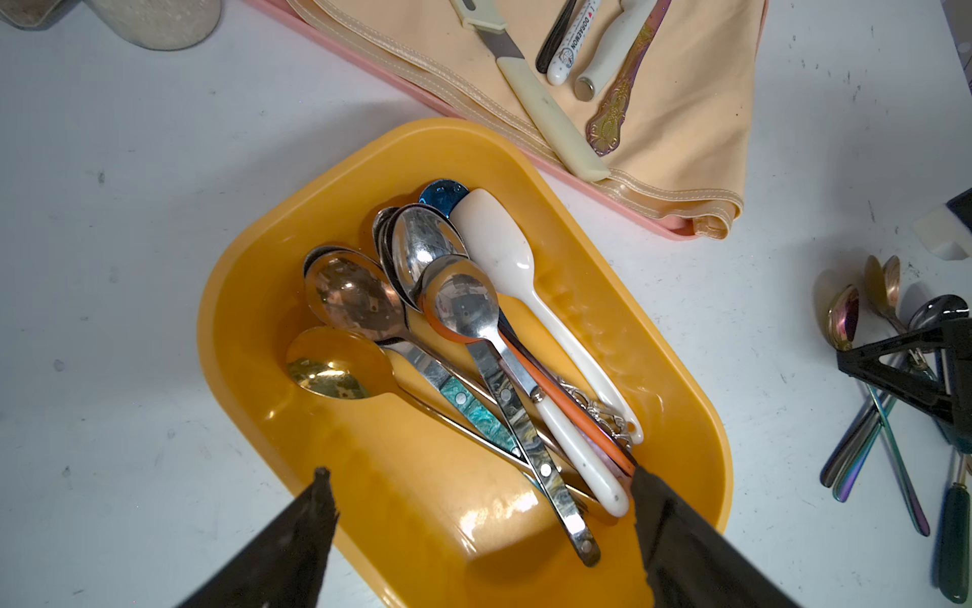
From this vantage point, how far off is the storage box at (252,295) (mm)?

150 mm

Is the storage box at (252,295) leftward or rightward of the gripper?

left

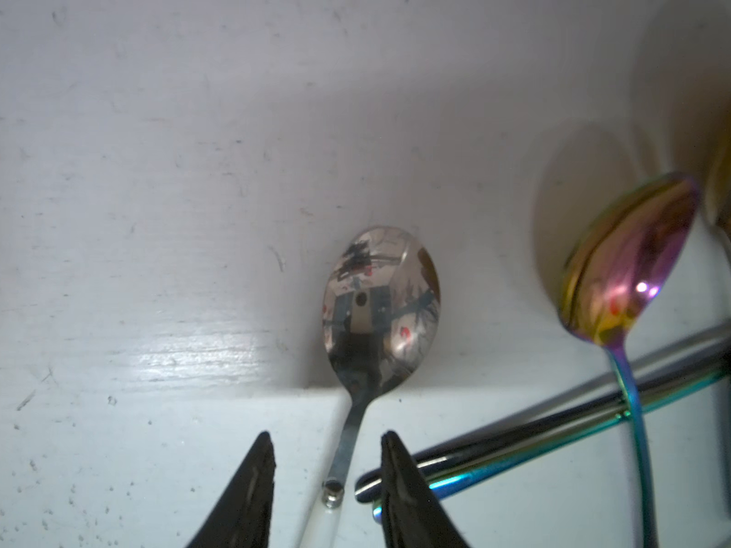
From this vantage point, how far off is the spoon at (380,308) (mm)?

94 mm

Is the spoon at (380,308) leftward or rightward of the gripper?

right

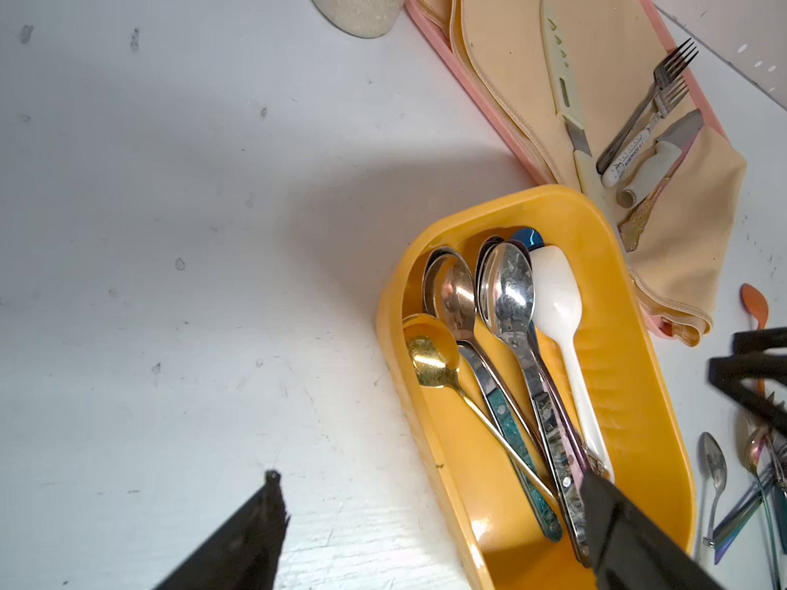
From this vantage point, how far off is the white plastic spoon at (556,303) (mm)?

243 mm

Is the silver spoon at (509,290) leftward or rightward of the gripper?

right

